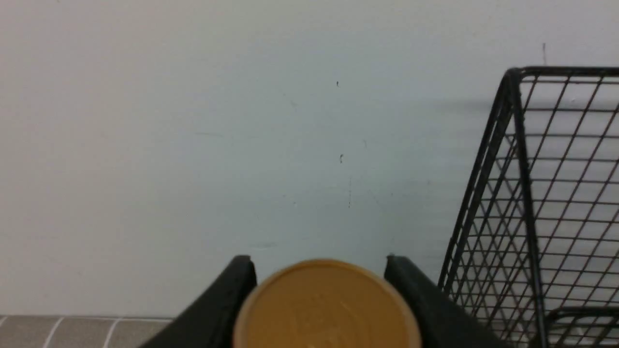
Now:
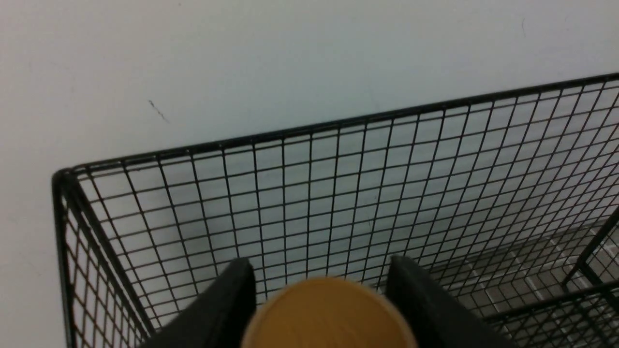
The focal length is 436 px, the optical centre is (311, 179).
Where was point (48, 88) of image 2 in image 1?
[460, 29]
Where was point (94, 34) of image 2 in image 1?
out of view
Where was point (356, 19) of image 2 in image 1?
out of view
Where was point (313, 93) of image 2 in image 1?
out of view
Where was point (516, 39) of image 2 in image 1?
out of view
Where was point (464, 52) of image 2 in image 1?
out of view
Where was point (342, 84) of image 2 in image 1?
out of view
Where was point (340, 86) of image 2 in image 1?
out of view
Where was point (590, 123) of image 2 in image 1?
out of view
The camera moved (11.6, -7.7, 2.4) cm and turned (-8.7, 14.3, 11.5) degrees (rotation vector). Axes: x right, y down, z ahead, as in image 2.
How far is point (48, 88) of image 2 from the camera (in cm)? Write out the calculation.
Same point in image 1: (460, 29)
Lens distortion: small
With the camera's turn undone = (460, 29) rotated by (8.7, -14.3, -11.5) degrees = (313, -58)
Shift in x = 313 - 48 = 265 px
Pixels from centre = 313 - 311 = 2 px
Depth = (focal length * move right - pixels from centre * move ahead) / shift = (436 * 11.6 - 2 * 2.4) / 265 = (5057.6 - 4.8) / 265 = 5052.8 / 265 = 19.1 cm
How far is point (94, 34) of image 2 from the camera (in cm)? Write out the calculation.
Same point in image 1: out of view, so can't triangulate
Depth by eye: about 18.4 cm
